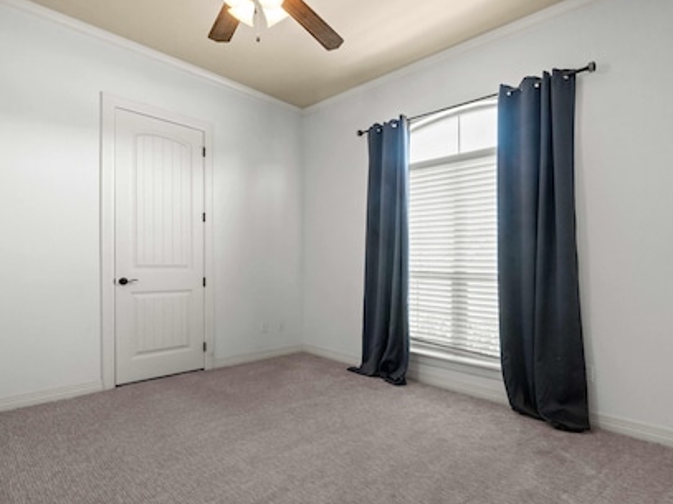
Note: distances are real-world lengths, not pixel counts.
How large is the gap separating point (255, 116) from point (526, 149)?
2939mm

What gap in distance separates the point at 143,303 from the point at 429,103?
10.1 feet

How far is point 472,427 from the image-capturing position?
2505mm

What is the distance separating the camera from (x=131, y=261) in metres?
3.63

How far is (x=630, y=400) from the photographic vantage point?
2.30m

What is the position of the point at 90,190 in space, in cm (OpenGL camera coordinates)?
(-194, 46, -343)

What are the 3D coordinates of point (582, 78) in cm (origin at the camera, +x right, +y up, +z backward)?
(165, 114, -266)

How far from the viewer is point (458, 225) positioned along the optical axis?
339cm

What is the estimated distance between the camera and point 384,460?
2.09 metres

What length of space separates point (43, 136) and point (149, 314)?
157cm

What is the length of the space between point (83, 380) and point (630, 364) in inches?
157

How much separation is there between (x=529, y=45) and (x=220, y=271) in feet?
11.0

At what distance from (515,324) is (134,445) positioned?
2.59m

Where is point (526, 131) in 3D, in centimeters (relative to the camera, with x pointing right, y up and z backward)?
(134, 83, -278)

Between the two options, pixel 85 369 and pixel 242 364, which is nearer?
pixel 85 369

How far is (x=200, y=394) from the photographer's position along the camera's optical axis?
3287 millimetres

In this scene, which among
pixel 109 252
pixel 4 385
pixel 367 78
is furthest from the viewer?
pixel 367 78

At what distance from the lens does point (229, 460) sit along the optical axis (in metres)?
2.14

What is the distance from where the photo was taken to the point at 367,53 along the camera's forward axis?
362cm

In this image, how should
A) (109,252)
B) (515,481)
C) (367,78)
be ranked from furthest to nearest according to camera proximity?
1. (367,78)
2. (109,252)
3. (515,481)

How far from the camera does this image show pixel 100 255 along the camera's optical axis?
11.3ft

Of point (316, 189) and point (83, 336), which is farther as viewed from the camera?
point (316, 189)
